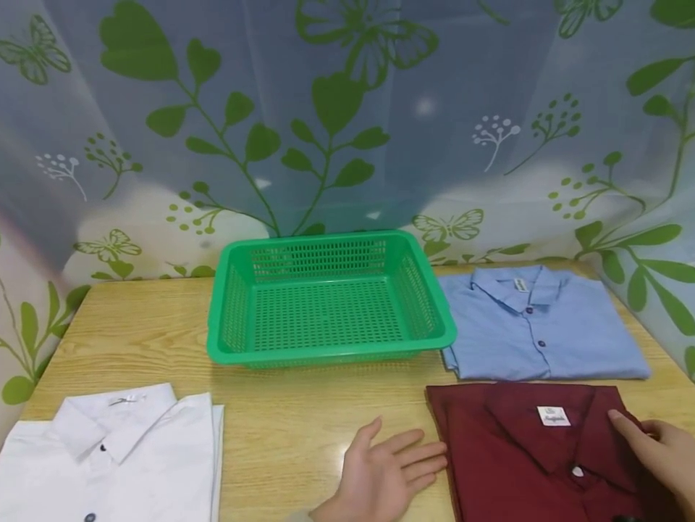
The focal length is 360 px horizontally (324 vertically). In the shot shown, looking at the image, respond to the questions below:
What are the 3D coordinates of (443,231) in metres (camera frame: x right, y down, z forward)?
(0.166, -0.058, 0.664)

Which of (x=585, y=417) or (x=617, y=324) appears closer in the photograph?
(x=585, y=417)

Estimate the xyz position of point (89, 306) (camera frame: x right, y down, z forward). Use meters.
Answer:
(-0.506, 0.098, 0.663)

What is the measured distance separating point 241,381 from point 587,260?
704mm

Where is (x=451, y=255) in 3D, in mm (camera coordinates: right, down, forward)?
(198, -13, 734)

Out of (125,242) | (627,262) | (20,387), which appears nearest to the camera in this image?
(20,387)

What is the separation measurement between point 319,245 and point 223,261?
0.174 metres

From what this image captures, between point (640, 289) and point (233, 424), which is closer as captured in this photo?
point (233, 424)

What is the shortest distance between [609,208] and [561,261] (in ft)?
0.613

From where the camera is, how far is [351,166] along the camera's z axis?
1.795ft

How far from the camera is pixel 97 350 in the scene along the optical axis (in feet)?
1.900

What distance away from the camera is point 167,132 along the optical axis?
0.454 meters

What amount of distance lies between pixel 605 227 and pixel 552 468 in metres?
0.443

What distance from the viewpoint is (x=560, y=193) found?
1.967ft

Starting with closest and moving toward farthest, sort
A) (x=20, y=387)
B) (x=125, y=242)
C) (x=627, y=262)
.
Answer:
1. (x=20, y=387)
2. (x=125, y=242)
3. (x=627, y=262)

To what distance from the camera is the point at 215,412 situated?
0.503 meters

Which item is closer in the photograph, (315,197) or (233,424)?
(233,424)

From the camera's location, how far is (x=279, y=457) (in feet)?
1.571

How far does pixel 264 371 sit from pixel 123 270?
1.194ft

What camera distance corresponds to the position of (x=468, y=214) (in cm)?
62.3

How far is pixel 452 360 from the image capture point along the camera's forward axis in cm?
57.9

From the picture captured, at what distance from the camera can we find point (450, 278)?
2.281 feet

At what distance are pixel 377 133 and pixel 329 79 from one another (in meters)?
0.105
